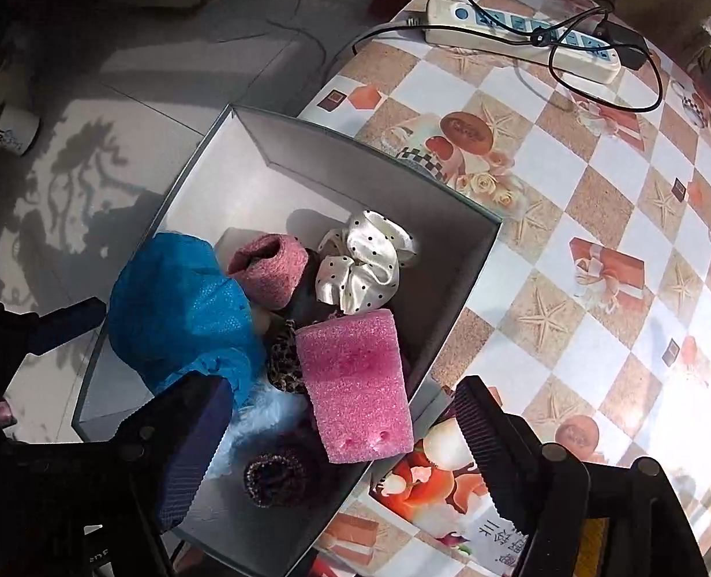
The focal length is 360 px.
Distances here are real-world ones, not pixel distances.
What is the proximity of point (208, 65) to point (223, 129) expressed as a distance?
3.662ft

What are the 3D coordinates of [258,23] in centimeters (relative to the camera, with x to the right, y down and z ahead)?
(-34.6, -96.7, 100.1)

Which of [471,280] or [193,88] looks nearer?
[471,280]

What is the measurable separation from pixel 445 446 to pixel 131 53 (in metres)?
1.778

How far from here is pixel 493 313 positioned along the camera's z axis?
282mm

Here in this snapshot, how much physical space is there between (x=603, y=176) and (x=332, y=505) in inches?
14.51

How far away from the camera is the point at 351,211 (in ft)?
0.988

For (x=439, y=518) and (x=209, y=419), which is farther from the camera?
(x=439, y=518)

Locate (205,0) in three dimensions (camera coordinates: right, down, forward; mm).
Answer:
(-637, -1248, 1062)

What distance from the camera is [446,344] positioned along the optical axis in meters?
0.284

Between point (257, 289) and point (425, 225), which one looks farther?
point (425, 225)

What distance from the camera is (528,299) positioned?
0.279 metres

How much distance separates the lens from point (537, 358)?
0.273 meters

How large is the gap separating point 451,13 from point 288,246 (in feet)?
0.986

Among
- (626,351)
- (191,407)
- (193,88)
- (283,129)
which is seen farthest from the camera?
(193,88)

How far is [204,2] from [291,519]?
1749 mm

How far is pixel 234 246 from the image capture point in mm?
311

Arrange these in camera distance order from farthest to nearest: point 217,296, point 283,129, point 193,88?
point 193,88
point 283,129
point 217,296

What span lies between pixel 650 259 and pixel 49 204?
1814 millimetres

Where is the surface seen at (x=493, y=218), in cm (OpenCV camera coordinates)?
(8.0, -4.0, 19.2)

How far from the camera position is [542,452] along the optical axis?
0.075 m

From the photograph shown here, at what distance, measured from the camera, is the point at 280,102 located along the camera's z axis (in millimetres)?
946

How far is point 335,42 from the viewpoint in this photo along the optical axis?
37.31 inches
